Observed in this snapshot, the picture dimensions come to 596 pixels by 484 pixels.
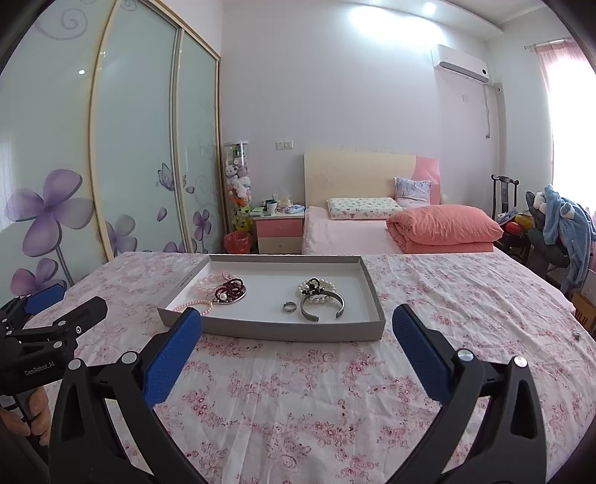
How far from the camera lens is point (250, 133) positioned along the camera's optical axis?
2.169m

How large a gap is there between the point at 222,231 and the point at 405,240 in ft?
5.940

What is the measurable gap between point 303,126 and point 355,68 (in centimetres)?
90.0

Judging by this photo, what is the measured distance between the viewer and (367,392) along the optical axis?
19.8 cm

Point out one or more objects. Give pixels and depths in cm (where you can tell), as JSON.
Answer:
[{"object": "shallow grey tray", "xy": [298, 331], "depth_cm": 27.2}, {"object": "pink floral cloth", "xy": [447, 298], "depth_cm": 33.3}, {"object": "silver ring", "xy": [289, 306]}, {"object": "grey cuff bangle", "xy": [322, 305]}, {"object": "pearl bracelet", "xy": [317, 286]}, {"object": "blue robe", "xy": [563, 223]}]

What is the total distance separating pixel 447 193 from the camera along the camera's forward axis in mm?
2237

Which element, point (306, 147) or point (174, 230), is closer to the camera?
point (174, 230)

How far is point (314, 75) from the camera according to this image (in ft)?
6.319

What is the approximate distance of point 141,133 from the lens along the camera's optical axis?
1.039 meters

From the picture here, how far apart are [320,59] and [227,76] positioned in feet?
3.365

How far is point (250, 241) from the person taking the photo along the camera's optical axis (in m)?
2.186

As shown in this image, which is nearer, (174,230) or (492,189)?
(174,230)

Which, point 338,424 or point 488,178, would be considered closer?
point 338,424

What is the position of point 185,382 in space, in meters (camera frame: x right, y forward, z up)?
(-0.130, 0.207, -0.164)

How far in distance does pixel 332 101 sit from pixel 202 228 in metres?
1.777

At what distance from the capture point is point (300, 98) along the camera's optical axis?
202.6 cm

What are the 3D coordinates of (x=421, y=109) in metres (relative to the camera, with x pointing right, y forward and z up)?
(1.362, 1.957, 1.457)

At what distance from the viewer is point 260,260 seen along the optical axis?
47.2 centimetres
